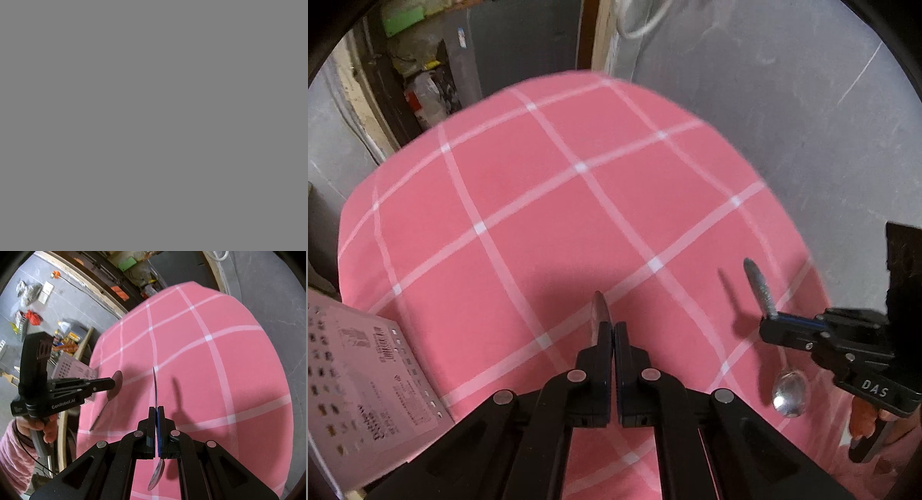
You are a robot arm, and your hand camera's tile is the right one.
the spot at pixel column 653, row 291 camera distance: 0.175 meters.
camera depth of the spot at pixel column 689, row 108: 0.586 meters.
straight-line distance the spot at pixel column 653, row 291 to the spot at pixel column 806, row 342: 0.123 meters.
